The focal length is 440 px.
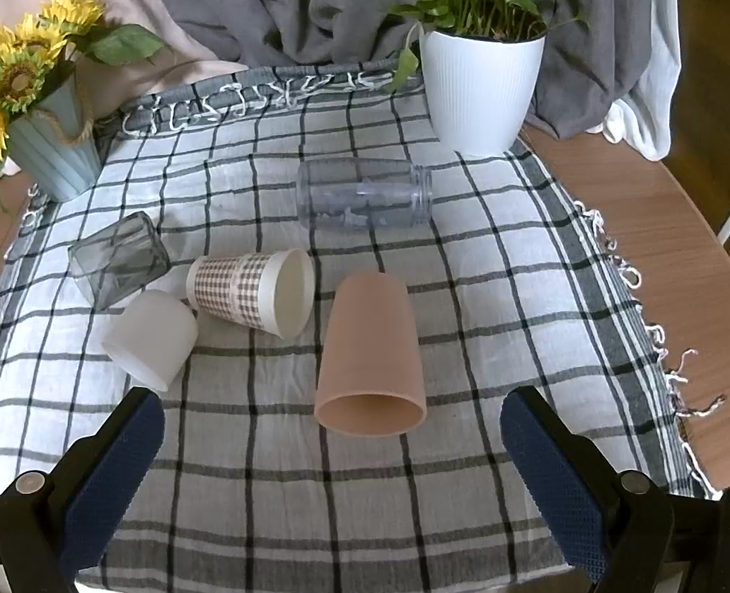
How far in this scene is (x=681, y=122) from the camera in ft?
1.359

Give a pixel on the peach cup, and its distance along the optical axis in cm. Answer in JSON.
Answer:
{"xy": [372, 356], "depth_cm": 27.6}

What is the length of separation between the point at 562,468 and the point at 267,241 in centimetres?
38.2

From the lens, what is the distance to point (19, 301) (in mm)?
396

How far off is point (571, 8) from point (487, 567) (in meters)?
0.557

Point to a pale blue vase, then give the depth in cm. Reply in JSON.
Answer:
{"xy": [57, 151], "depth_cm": 43.0}

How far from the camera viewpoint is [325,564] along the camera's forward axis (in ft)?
0.838

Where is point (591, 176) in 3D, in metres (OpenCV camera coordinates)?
(0.276, -0.139, 0.462)

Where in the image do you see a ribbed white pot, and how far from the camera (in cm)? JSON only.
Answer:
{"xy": [482, 94], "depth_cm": 40.6}

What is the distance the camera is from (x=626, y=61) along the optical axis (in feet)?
1.316

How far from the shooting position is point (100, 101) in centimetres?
51.1

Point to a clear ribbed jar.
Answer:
(361, 194)

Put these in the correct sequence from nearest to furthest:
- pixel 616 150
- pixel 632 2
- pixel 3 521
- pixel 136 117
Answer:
1. pixel 3 521
2. pixel 632 2
3. pixel 616 150
4. pixel 136 117

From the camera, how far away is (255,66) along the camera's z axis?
55.4 cm

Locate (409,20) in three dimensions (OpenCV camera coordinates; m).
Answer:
(0.072, -0.397, 0.540)

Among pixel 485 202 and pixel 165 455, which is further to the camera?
pixel 485 202

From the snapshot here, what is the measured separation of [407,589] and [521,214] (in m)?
0.357

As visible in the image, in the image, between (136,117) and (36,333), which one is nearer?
(36,333)

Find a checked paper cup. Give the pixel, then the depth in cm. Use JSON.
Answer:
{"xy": [255, 290], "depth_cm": 31.6}

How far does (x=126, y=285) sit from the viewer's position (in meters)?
0.382

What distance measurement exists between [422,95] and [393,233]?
26.2cm

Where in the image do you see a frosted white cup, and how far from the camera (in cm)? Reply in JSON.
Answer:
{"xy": [153, 338], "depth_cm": 30.2}

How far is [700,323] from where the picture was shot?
0.339 meters
